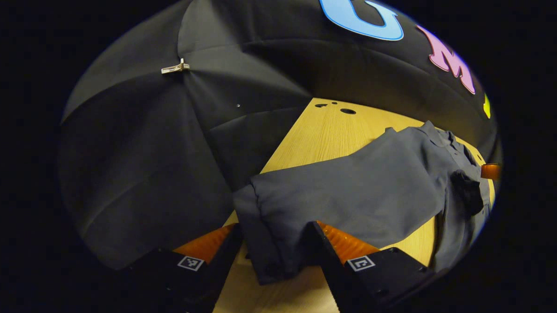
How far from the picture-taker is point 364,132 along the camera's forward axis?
0.33 meters

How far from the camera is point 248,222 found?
0.463 feet

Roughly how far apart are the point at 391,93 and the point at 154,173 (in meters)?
0.87

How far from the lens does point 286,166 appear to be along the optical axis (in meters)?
0.23

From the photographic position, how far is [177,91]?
359mm

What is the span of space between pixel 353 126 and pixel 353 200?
0.27 m

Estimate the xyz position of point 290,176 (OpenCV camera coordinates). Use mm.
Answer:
(15, 30, 190)

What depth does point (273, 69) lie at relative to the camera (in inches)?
18.34

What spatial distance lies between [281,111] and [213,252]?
1.852ft

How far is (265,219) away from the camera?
14.2cm

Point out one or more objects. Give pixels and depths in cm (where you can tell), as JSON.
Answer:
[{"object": "table", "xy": [324, 136], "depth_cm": 30.8}, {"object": "wall", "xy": [141, 146]}]

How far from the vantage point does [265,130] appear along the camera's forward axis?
577mm

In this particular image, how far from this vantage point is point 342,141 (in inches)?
11.36

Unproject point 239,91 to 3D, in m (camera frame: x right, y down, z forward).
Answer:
(-0.138, -0.267, 0.479)

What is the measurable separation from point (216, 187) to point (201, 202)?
0.317ft

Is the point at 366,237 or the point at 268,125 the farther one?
the point at 268,125

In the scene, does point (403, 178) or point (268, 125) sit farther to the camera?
point (268, 125)

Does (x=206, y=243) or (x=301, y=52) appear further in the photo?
(x=301, y=52)
